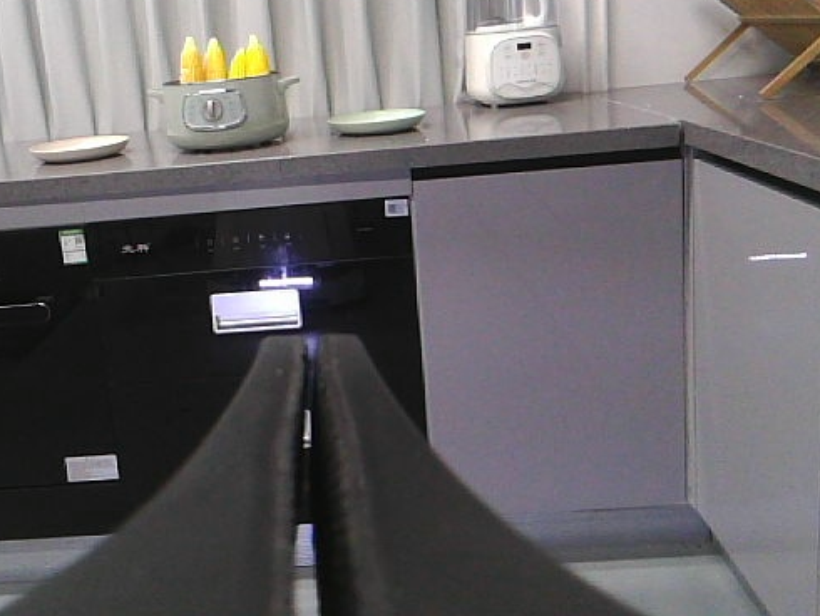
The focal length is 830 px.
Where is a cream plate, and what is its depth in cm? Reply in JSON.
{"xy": [79, 146], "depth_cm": 167.2}
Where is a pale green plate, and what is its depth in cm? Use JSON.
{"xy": [375, 121], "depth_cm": 170.2}
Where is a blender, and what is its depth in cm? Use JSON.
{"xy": [511, 22], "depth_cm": 185.0}
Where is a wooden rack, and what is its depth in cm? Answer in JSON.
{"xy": [768, 15], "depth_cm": 171.5}
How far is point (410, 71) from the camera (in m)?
2.027
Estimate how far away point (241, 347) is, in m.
1.529
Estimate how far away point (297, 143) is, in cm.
160.1
